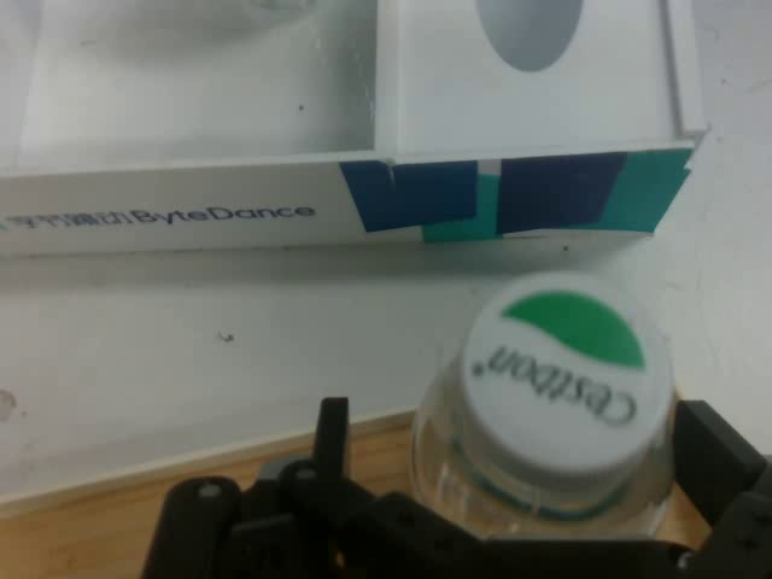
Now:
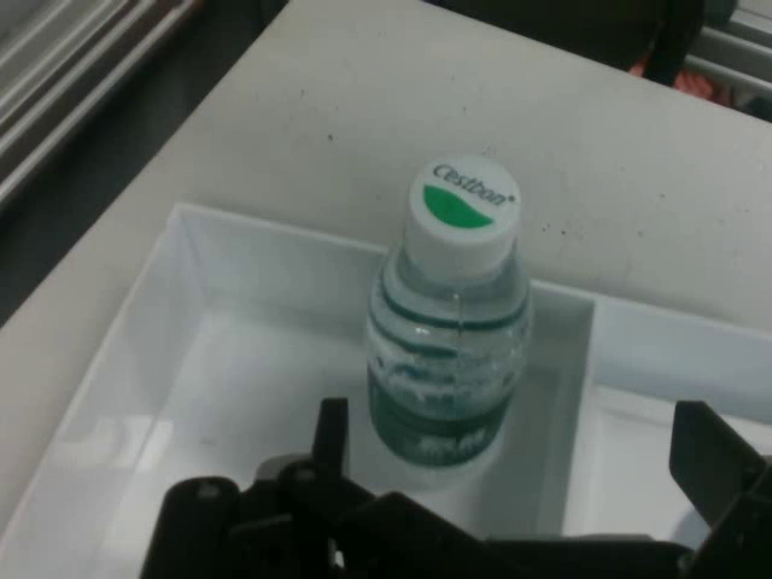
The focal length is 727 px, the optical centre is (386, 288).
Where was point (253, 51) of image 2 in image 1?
out of view
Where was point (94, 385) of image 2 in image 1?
out of view
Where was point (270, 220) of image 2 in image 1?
out of view
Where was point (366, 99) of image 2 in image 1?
out of view
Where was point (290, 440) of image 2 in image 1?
[159, 18]
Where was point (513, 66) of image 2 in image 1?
out of view
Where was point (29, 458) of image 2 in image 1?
out of view
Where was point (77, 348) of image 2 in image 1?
out of view
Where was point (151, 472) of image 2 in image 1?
[40, 80]
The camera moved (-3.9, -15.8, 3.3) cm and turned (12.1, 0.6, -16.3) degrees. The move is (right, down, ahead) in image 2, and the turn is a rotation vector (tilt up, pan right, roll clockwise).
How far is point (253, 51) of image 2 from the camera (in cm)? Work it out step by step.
Match in image 1: out of view, so can't triangulate
Depth ≈ 49.6 cm
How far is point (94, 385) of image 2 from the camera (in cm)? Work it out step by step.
Match in image 1: out of view, so can't triangulate
Depth ≈ 29.4 cm
